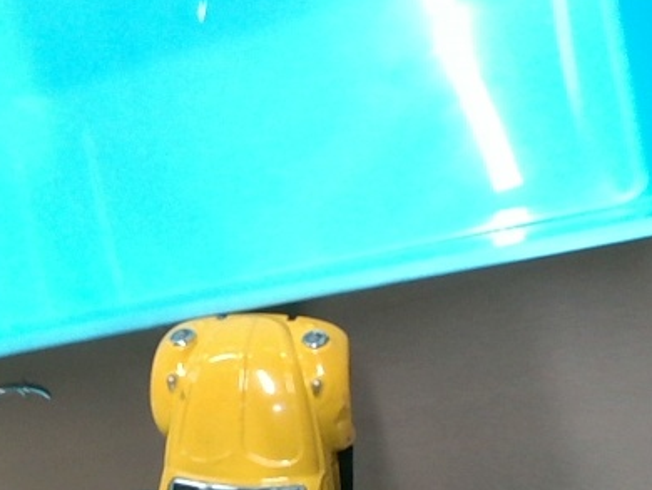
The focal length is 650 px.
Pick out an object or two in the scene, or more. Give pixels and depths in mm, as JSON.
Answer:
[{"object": "bin", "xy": [253, 117], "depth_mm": 270}, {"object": "car", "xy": [246, 487], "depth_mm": 133}]

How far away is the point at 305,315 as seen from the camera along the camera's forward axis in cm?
26.3

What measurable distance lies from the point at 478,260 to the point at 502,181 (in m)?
0.091

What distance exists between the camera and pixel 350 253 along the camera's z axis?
0.258 meters

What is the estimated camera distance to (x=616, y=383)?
243 millimetres

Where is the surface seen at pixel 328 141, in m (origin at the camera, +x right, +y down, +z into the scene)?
(0.001, -0.041, 0.263)

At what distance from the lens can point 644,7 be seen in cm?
21.3

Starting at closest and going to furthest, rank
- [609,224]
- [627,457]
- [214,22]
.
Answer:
[609,224] < [627,457] < [214,22]

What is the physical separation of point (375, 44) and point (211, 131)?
0.074m

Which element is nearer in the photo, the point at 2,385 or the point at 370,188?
the point at 370,188

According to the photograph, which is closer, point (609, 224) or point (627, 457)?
point (609, 224)

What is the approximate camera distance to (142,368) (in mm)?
276

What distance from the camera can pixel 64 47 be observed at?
0.943ft

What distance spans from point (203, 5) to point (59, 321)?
149 mm

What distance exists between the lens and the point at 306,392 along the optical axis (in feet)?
0.469

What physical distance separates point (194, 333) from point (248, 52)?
15.6 centimetres

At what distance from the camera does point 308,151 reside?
0.868ft

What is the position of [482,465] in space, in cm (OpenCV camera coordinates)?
(6.1, 8.7, 25.1)
